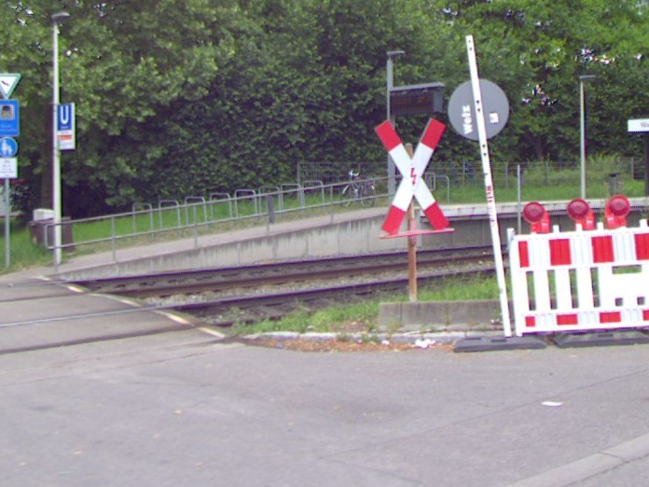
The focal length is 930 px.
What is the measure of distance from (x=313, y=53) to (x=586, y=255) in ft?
66.8

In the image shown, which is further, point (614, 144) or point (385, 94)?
point (614, 144)

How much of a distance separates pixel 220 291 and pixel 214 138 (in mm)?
12859

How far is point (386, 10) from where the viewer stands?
29.0m

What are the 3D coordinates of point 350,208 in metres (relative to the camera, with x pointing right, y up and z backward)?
(0.66, 0.93, -25.22)

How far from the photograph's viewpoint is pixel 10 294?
14082mm

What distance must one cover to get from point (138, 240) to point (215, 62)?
6.94m

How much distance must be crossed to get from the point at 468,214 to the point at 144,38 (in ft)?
41.4

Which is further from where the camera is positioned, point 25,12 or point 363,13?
point 363,13

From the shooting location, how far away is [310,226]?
21.8 meters

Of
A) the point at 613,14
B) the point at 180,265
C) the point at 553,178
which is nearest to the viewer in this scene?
the point at 180,265

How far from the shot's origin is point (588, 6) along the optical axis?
43.6 meters

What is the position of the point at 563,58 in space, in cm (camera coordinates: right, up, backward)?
(1132, 850, -4418)

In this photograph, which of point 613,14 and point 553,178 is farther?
point 613,14

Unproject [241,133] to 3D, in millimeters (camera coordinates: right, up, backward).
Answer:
(-2588, 3264, -28254)

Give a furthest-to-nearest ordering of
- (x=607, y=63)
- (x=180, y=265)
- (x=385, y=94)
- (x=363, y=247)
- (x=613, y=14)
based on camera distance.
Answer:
(x=613, y=14), (x=607, y=63), (x=385, y=94), (x=363, y=247), (x=180, y=265)

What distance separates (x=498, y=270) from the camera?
11.2m

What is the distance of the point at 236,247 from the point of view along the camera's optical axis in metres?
20.3

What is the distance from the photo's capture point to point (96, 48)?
26412mm

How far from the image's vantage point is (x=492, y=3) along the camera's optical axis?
42582 millimetres

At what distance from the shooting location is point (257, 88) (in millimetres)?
28058

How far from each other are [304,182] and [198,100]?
4090 millimetres

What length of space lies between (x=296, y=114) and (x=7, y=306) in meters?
16.8
